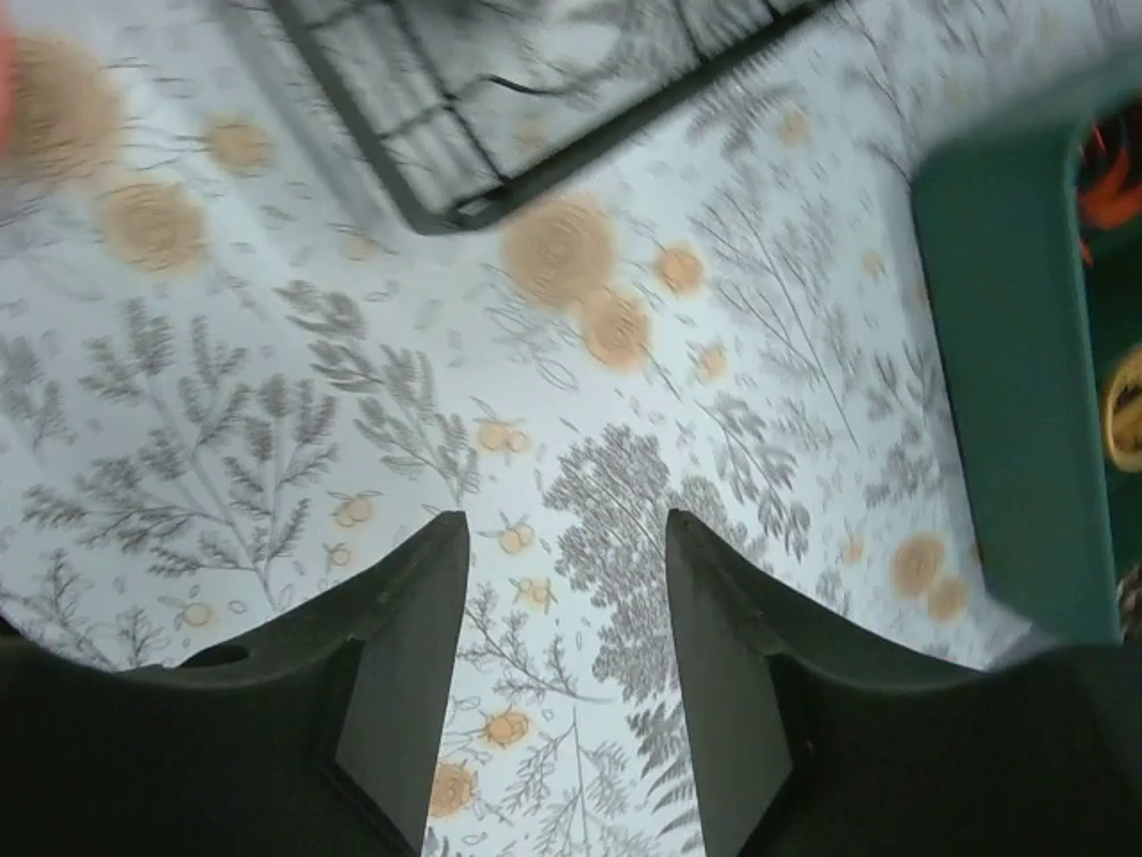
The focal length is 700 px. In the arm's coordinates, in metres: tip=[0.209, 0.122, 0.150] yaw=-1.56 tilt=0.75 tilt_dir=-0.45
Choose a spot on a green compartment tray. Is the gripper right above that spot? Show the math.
Green compartment tray: pixel (1037, 325)
Going straight down, the gripper lands at: (435, 413)
Error right in the picture: about 0.247 m
Error up in the picture: about 0.033 m
Picture right, in the arm's axes = (cos(yaw), sin(yaw)) = (cos(-1.56), sin(-1.56)) = (0.011, -1.000)
Picture up, in the arm's axes = (-sin(yaw), cos(yaw)) = (1.000, 0.011)
Move = error right * picture right + error up * picture up = 0.247 * (0.011, -1.000) + 0.033 * (1.000, 0.011) = (0.036, -0.247) m
New position = tip + move = (0.209, 0.122) + (0.036, -0.247) = (0.245, -0.125) m
Distance to move = sqrt(0.036^2 + (-0.247)^2) = 0.250 m
Lined up (within 0.02 m)? 0.250 >= 0.02, so no
